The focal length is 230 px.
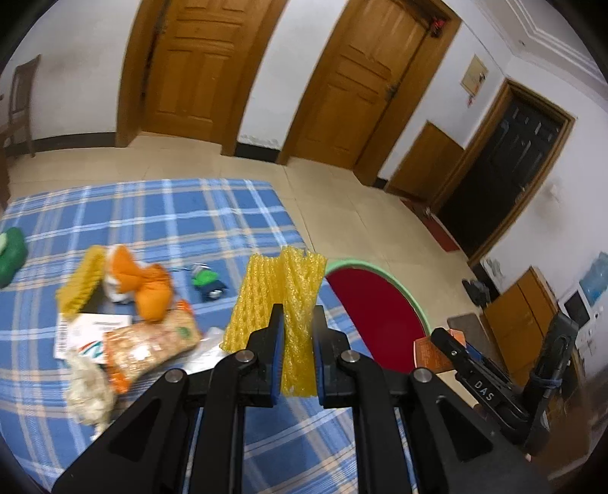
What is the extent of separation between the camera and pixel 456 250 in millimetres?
2040

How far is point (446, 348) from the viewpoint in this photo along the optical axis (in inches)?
7.51

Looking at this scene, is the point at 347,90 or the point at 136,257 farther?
the point at 347,90

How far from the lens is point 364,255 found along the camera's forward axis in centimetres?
136.8

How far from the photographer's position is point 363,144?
2099mm

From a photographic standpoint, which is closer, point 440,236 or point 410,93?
point 410,93

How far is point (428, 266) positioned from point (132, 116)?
2553 millimetres

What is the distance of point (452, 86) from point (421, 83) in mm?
381

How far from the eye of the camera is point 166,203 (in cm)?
30.6

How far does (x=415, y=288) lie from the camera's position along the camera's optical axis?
1.327 m

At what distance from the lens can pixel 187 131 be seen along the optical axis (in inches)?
62.21

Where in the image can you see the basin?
(380, 304)

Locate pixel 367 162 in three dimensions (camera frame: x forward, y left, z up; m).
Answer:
(2.114, -0.652, 0.878)

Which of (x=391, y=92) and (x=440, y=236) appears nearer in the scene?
(x=391, y=92)

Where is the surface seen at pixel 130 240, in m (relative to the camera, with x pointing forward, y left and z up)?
(0.239, 0.216, 0.014)

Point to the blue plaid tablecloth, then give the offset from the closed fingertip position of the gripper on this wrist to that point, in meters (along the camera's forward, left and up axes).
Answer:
(171,213), offset (0.166, 0.187, 0.089)

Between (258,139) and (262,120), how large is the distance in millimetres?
159

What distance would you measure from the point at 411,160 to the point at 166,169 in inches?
84.19

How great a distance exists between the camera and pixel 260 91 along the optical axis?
1.307m
